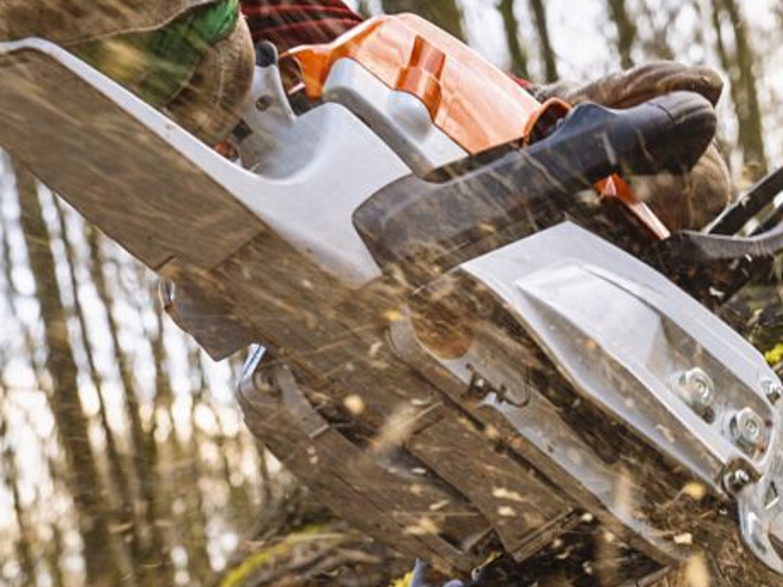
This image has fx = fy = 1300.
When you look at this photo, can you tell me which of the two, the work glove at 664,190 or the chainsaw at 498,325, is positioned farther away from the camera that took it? the work glove
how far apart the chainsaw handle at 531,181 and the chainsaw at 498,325 ~73 mm
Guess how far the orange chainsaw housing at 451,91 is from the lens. ~625 mm
